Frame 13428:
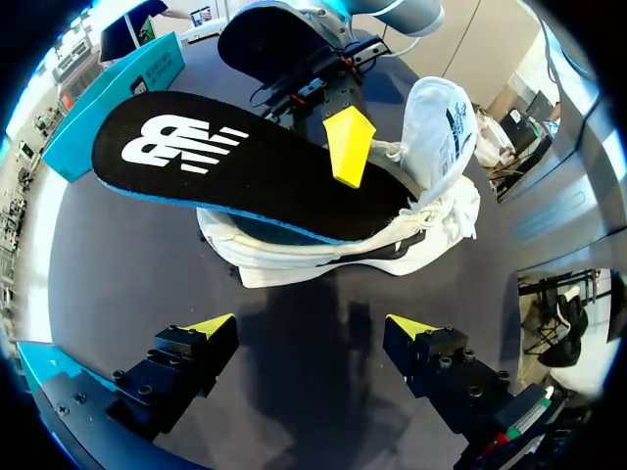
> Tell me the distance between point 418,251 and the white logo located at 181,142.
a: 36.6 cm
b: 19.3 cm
b
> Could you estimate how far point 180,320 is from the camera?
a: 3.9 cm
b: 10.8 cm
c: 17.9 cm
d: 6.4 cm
c
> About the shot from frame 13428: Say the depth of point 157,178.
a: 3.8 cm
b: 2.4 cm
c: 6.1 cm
c
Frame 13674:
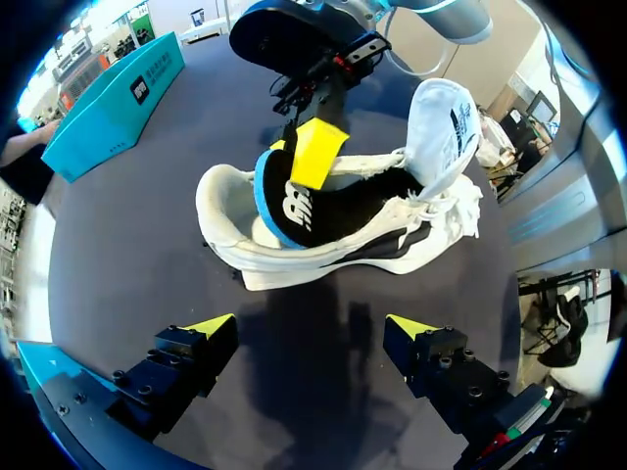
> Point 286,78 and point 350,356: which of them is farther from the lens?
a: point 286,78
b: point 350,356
b
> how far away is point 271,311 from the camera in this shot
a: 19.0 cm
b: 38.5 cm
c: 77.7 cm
a
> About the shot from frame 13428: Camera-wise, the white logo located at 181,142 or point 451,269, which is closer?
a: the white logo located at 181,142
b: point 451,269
a
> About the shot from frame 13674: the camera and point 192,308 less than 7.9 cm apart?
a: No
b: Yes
a
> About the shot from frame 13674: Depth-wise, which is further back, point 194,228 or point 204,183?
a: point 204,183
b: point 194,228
b
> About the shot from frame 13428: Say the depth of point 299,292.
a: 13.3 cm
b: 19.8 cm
b
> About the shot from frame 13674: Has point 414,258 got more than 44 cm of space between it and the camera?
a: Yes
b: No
b
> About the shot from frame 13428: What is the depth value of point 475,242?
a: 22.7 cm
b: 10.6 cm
a
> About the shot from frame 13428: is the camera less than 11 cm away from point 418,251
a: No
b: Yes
a
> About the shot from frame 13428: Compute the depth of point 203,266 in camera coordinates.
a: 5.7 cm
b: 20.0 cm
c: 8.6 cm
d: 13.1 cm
b
